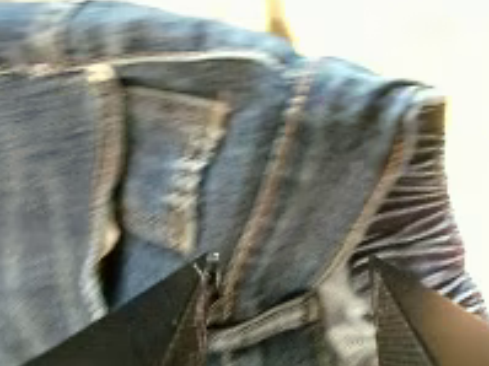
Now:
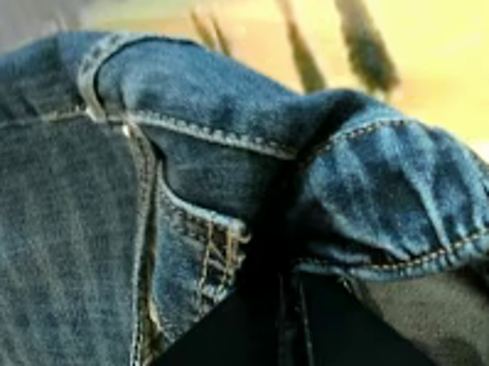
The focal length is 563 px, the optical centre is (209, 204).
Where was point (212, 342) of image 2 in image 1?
on the gripper
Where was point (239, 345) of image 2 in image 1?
on the gripper
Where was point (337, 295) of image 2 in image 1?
on the gripper
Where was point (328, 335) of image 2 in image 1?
on the gripper
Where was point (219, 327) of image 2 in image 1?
on the gripper
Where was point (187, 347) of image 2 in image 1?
on the gripper
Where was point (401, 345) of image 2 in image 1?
on the gripper
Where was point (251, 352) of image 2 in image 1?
on the gripper
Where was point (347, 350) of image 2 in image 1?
on the gripper
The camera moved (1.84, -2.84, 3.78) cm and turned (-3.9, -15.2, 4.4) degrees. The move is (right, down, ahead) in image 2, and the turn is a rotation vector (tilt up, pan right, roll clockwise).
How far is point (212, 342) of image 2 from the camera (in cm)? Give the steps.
Match in image 1: it moves with the camera, so can't triangulate
Depth by eye: about 10.9 cm
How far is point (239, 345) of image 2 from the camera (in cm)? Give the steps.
Match in image 1: it moves with the camera, so can't triangulate
Depth by eye: about 10.8 cm
